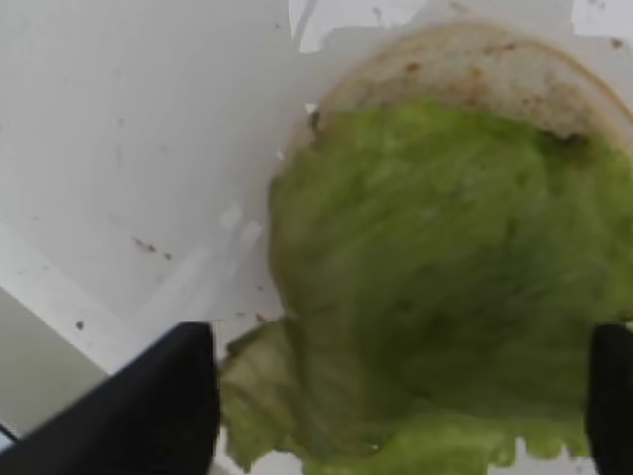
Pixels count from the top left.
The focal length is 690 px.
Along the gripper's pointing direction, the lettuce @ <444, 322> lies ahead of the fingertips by 0.7 cm.
